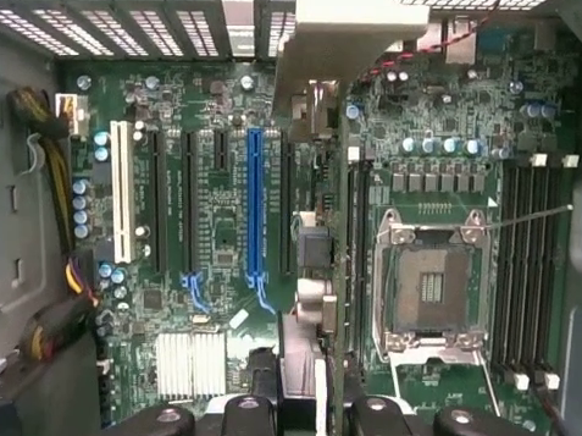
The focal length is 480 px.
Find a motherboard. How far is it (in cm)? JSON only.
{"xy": [220, 218], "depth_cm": 30.7}
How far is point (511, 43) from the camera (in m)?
0.296
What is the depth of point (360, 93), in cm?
30.1
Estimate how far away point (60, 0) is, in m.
0.190
